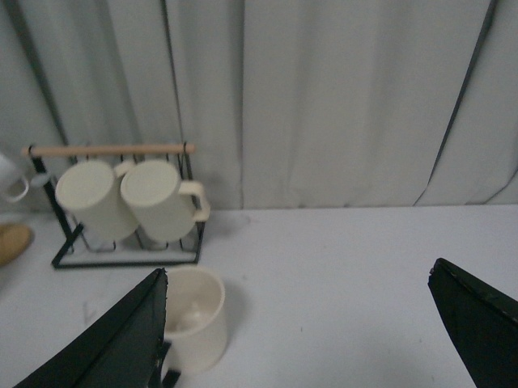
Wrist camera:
Prompt: How far are you from the small white mug at pixel [87, 189]? Measure from the fingertips. (in inches) Round it.
Response: approx. 15 inches

Prompt: How far do the fingertips need to slide left or right to match up with the cup at pixel [155, 193]? (in inches) Round it.
Response: left by 5 inches

Prompt: The cup at pixel [155, 193] is how far from the camera? (in inches) Round it.
Response: approx. 16 inches

